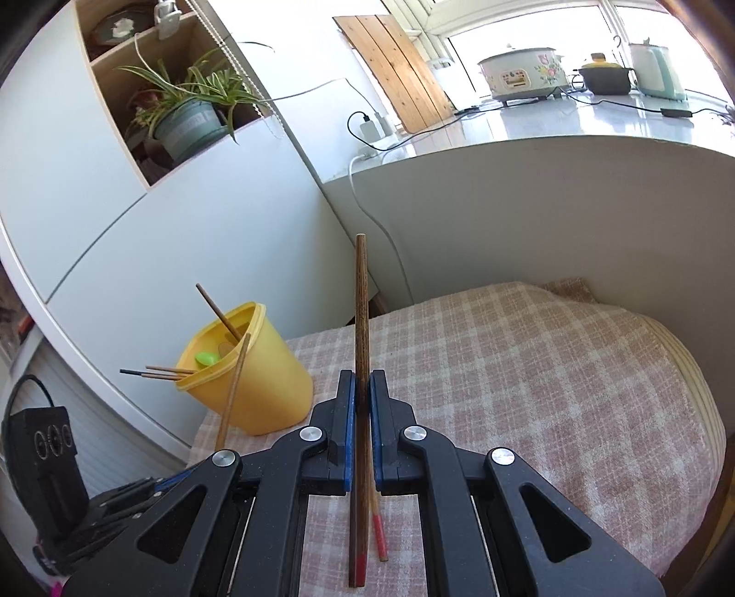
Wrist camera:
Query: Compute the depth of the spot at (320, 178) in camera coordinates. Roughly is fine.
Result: About 575 millimeters
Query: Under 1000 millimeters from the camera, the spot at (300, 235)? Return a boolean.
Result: True
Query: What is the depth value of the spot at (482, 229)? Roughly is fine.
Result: About 377 millimeters
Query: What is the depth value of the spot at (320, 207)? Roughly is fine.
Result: About 603 millimeters
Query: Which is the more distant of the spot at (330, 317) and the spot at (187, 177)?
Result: The spot at (330, 317)
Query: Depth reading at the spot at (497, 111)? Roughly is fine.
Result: About 519 millimeters
